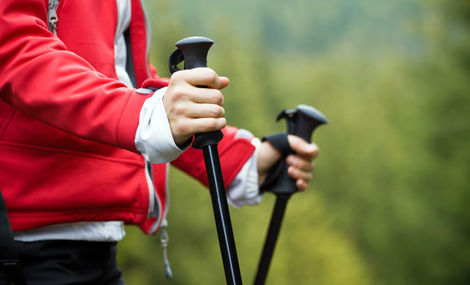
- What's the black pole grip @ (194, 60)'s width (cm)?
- 3.9 cm
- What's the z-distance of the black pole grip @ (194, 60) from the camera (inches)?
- 31.8 in
